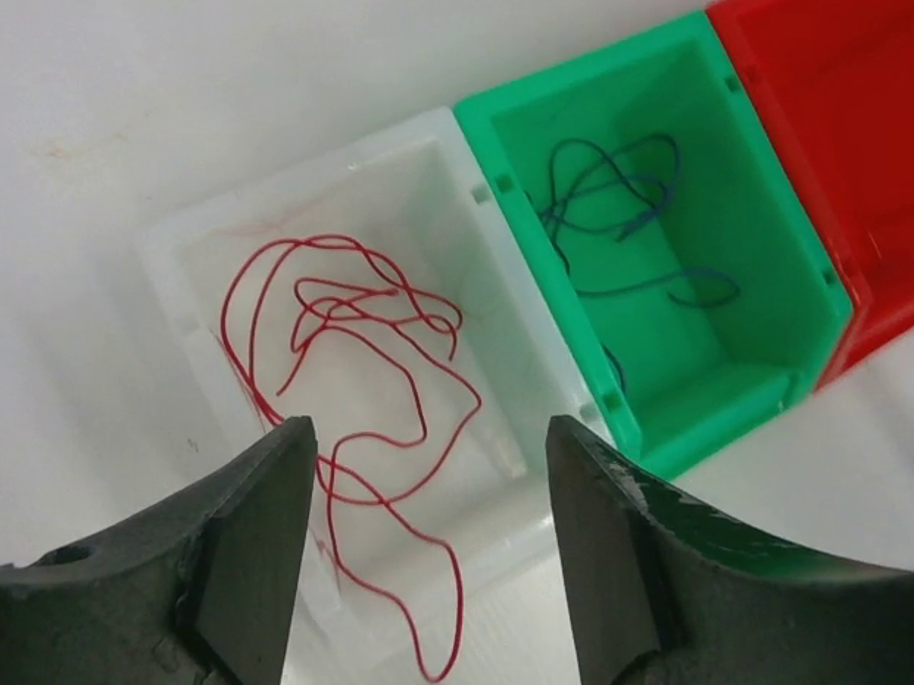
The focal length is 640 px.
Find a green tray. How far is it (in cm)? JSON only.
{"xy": [724, 363], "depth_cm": 32.6}
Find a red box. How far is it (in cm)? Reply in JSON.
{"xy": [894, 145], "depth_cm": 32.2}
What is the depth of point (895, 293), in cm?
31.6
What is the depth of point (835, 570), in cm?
6.0
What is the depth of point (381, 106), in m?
0.31
